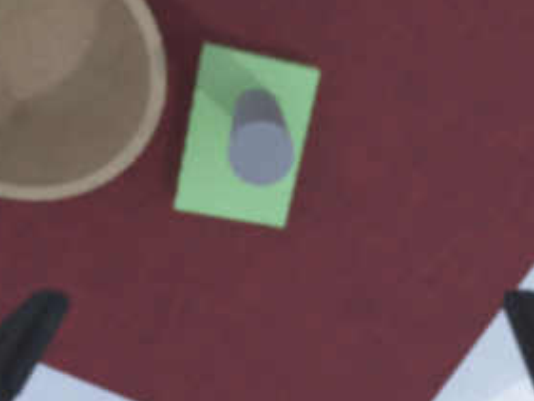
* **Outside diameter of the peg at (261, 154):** 19 millimetres
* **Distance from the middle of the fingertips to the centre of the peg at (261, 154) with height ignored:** 20 millimetres
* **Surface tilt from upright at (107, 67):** 90°
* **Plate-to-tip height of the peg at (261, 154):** 69 millimetres
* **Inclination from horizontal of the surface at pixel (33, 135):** 59°
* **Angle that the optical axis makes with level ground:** 70°
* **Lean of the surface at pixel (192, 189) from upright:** 90°
